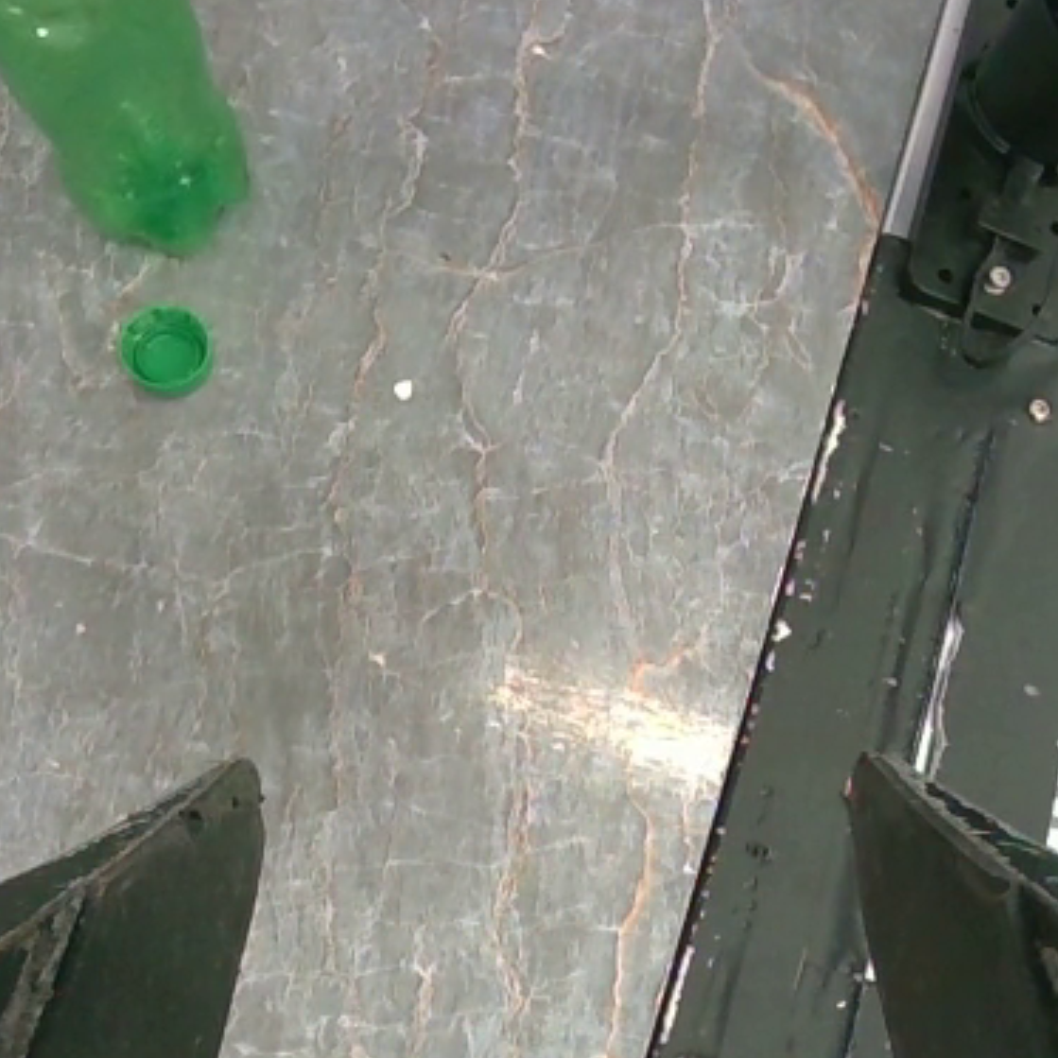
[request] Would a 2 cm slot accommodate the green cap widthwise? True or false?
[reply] False.
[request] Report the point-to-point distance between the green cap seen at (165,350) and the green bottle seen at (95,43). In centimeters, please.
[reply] 10.3 cm.
